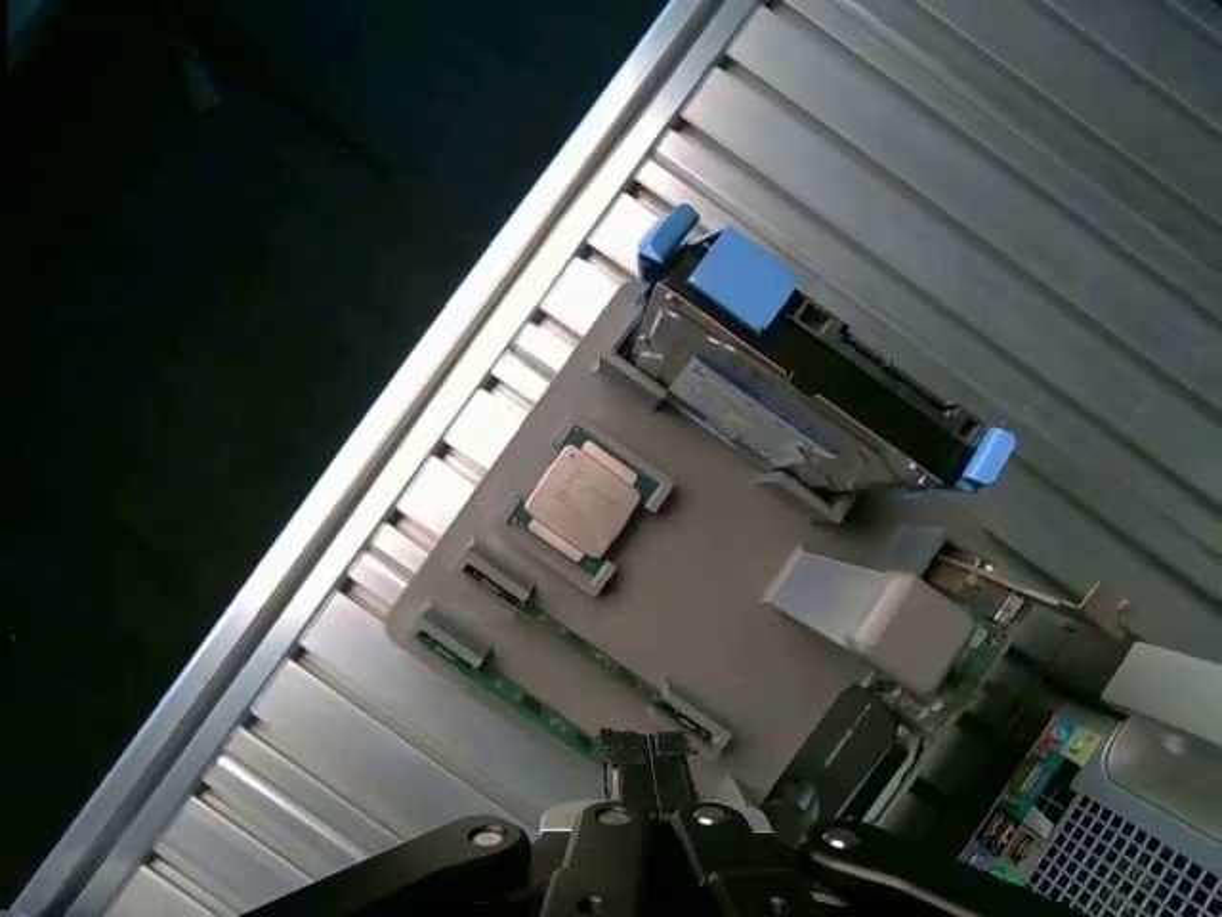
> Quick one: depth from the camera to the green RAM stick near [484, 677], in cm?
Roughly 33.6 cm.
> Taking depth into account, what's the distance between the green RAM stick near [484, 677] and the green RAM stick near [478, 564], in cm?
Roughly 5.1 cm.
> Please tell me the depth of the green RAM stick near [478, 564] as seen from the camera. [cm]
Roughly 33.5 cm.
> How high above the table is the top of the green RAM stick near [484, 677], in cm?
Roughly 2.9 cm.
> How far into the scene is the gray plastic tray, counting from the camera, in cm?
Roughly 35.8 cm.
